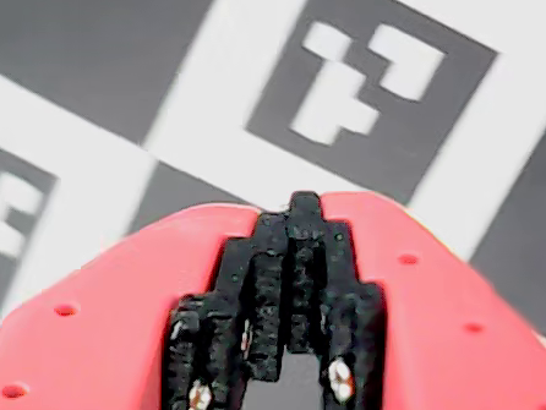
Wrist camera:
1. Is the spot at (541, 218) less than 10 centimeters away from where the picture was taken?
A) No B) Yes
A
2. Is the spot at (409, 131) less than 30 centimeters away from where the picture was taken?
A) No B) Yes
B
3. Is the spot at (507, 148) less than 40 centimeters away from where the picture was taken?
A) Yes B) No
A
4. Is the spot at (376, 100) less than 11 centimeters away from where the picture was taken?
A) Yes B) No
B
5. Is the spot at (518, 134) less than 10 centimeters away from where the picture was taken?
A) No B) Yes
A
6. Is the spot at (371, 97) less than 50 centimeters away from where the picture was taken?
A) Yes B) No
A
